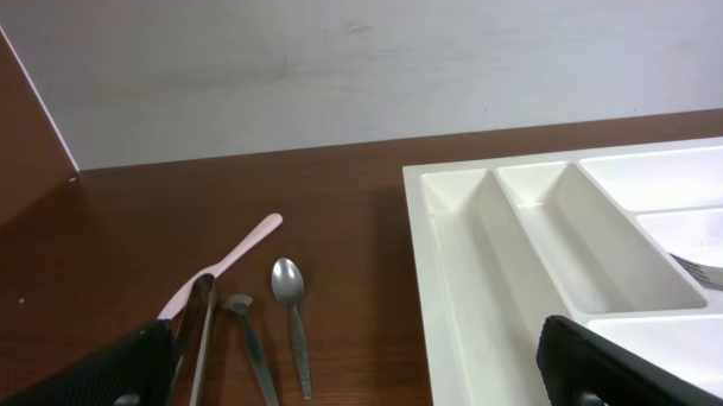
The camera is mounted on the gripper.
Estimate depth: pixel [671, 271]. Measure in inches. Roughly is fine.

Pixel [671, 271] lies at roughly 10in from the camera.

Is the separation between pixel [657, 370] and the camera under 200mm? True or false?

true

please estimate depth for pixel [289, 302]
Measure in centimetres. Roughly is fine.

In this image, the depth of pixel [289, 302] is roughly 33cm.

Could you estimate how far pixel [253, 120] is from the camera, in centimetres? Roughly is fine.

The range from the camera to pixel [253, 120] is 61cm.

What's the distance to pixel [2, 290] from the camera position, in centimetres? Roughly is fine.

From where the picture was taken, pixel [2, 290] is about 41cm away.

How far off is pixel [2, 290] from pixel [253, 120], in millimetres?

The distance of pixel [253, 120] from pixel [2, 290] is about 368mm.

